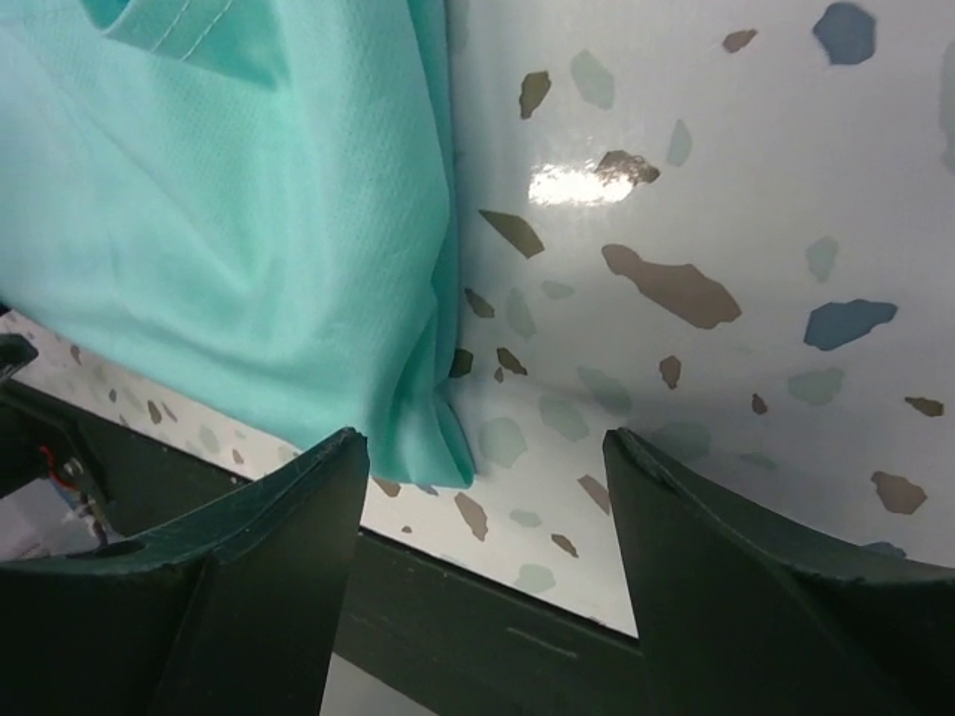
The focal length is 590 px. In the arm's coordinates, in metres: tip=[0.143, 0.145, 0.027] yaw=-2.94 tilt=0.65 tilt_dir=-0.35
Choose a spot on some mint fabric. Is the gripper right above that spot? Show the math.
Mint fabric: at (227, 197)
Going straight down, the gripper lands at: (524, 399)
Error right in the image ≈ -0.088 m
Error up in the image ≈ 0.048 m
Image right, in the arm's axes = (cos(yaw), sin(yaw)) = (cos(-2.94), sin(-2.94)) = (-0.980, -0.200)
Image up, in the arm's axes = (-sin(yaw), cos(yaw)) = (0.200, -0.980)
Move = error right * image right + error up * image up = -0.088 * (-0.980, -0.200) + 0.048 * (0.200, -0.980) = (0.096, -0.029) m
New position = tip + move = (0.143, 0.145) + (0.096, -0.029) = (0.239, 0.116) m
Distance to move = sqrt(0.096^2 + (-0.029)^2) = 0.100 m
Lined up (within 0.02 m)? 0.100 >= 0.02, so no
